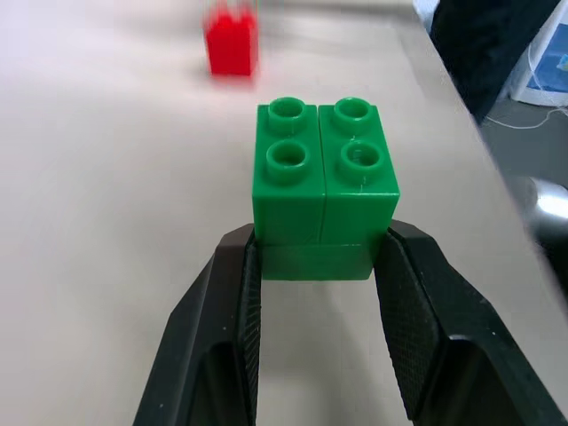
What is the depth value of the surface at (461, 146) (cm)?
19.7 cm
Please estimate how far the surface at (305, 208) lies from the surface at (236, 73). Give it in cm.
19.5 cm
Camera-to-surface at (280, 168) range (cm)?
7.8 cm
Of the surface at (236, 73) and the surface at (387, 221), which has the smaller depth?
the surface at (387, 221)
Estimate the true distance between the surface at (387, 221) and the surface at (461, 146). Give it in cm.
14.1 cm
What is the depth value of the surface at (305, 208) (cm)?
8.0 cm
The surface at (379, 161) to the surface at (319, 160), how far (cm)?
1.4 cm
